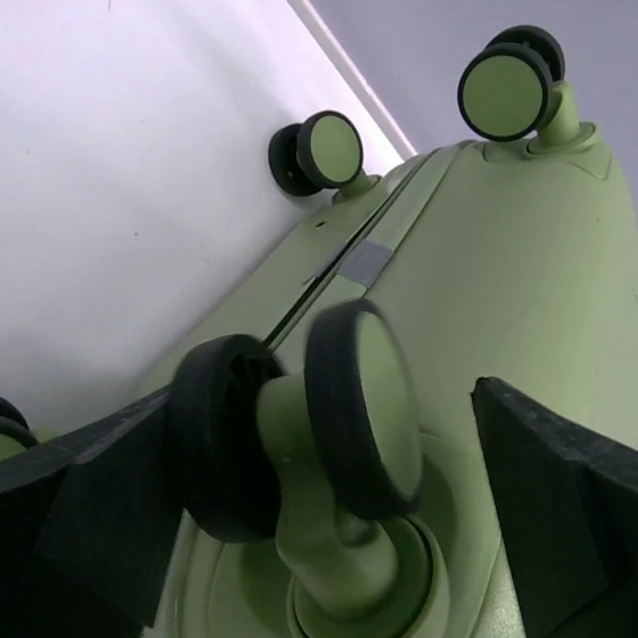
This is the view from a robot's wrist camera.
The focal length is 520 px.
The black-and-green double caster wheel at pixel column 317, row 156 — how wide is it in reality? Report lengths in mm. 48mm
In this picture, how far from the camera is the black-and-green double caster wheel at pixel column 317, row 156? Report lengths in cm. 36.3cm
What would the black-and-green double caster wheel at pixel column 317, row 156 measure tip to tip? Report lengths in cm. 6.9cm
